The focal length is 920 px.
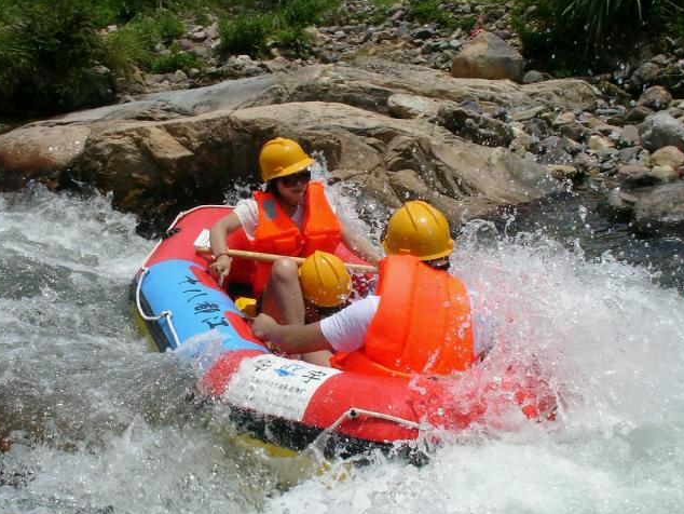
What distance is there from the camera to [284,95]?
8402 millimetres

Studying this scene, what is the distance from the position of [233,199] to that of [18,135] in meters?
2.15

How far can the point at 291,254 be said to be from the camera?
5.32m

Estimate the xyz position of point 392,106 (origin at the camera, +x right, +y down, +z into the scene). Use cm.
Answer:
(44, -132, 823)

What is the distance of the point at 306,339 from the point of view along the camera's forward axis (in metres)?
4.12

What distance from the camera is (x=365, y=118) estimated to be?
7.63 m

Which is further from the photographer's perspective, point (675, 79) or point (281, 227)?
point (675, 79)

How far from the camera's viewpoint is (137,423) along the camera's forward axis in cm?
405

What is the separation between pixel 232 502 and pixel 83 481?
64 centimetres

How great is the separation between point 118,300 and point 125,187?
1.65 m

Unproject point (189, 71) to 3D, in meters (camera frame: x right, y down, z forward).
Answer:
(-1.96, -2.37, 11.98)

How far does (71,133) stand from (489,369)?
5309 mm

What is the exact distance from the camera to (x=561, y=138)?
849 centimetres

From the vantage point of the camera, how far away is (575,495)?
11.7 feet

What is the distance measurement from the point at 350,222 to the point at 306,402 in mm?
2770

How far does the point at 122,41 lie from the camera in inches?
449

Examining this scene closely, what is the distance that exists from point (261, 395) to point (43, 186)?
4.39 m

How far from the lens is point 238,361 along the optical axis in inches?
164

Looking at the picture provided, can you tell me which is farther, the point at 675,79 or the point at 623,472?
the point at 675,79

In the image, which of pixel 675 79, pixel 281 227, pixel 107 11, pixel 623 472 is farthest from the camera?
pixel 107 11

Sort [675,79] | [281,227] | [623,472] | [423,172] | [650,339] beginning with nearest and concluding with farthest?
1. [623,472]
2. [650,339]
3. [281,227]
4. [423,172]
5. [675,79]

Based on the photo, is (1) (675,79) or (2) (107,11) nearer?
(1) (675,79)

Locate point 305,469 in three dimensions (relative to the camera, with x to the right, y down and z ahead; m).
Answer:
(-0.15, 0.86, 3.69)
